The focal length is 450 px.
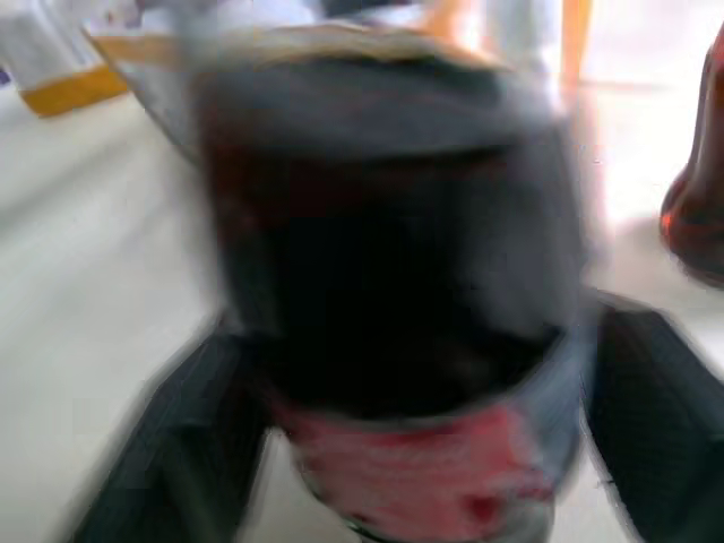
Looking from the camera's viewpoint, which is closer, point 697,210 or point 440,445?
point 440,445

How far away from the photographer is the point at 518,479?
0.061m

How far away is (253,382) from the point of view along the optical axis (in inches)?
2.76

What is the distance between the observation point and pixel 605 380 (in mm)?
70

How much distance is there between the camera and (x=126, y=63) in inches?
9.76

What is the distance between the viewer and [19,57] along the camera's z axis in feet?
1.422

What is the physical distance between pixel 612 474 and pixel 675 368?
0.022 meters

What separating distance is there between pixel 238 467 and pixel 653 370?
61mm

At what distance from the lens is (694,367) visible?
2.40 inches

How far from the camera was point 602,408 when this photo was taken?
0.233 feet

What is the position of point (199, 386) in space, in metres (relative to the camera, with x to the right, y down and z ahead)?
(-0.023, 0.017, 0.064)

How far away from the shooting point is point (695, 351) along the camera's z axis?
63 millimetres

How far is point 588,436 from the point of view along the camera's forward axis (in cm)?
7.5

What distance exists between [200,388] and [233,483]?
0.050 ft

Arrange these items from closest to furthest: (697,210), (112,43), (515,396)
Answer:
(515,396), (697,210), (112,43)

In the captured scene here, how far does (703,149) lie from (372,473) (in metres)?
0.136

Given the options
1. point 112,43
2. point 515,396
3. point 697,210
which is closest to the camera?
point 515,396

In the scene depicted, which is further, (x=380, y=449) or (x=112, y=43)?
(x=112, y=43)

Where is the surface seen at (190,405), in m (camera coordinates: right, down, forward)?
(-0.023, 0.019, 0.061)

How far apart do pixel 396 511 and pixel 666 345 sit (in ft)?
0.151

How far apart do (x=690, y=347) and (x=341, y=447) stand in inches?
2.03

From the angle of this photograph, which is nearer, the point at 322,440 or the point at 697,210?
the point at 322,440

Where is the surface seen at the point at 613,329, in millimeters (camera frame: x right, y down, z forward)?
(40, 9, 69)
